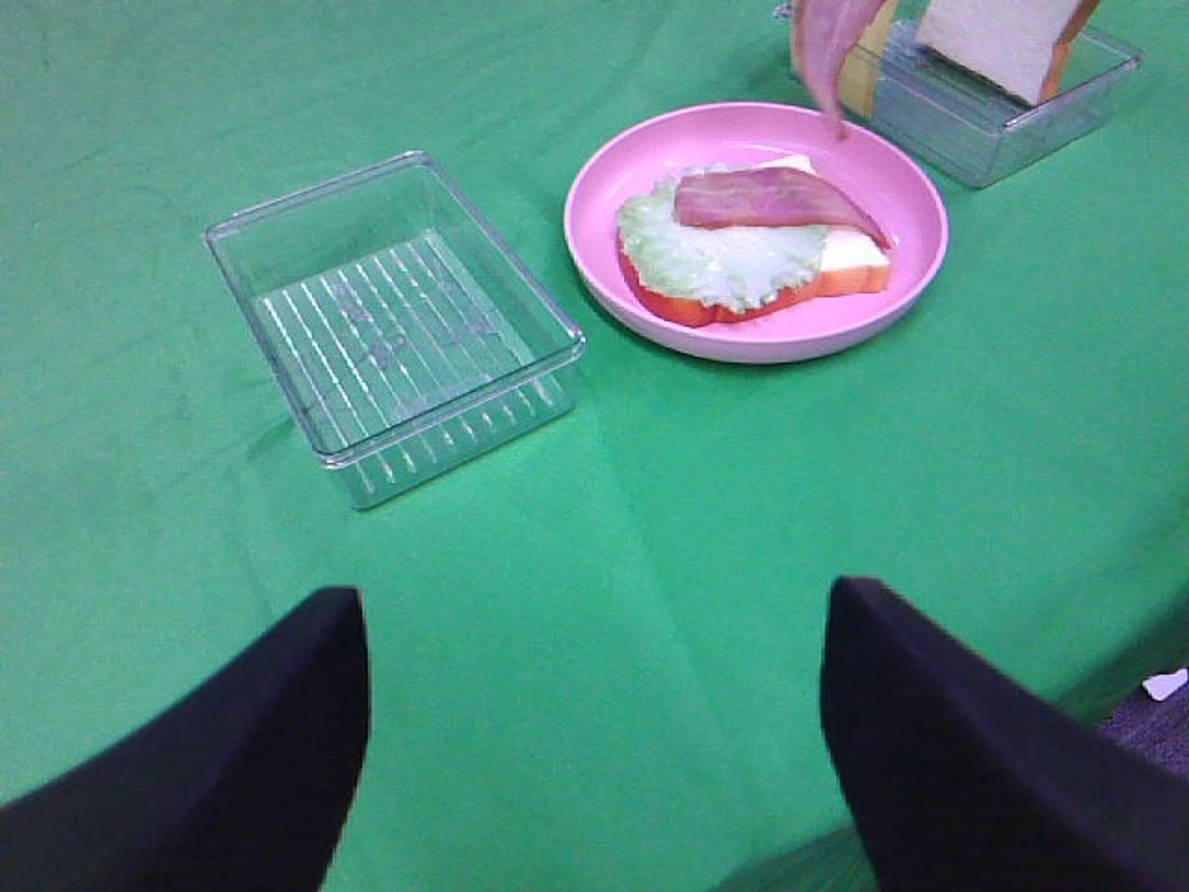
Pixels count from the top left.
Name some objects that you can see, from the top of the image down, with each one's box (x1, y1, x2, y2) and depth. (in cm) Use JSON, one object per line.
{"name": "clear plastic tray", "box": [847, 0, 1141, 188], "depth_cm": 55.8}
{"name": "pink plate", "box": [565, 102, 947, 364], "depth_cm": 54.7}
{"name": "clear plastic tray", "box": [206, 152, 585, 509], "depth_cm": 50.2}
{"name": "bread slice", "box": [619, 156, 892, 327], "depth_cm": 49.6}
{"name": "ham slice", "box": [674, 165, 890, 249], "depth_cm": 51.8}

